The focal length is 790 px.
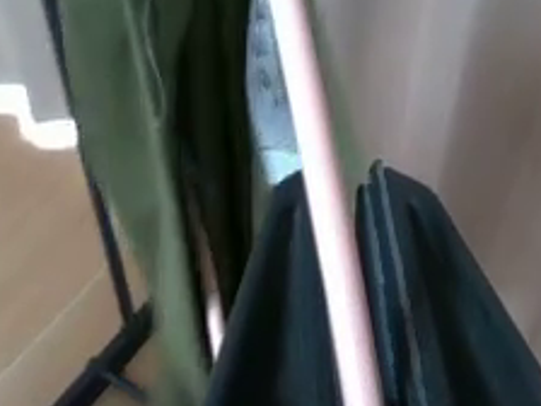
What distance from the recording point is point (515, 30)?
76.0cm

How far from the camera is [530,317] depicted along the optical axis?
1.09 metres

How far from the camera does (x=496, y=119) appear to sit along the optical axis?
85.5 cm

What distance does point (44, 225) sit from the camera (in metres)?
1.32

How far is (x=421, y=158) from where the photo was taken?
0.96m

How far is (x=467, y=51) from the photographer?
809mm

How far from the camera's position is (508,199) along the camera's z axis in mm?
935
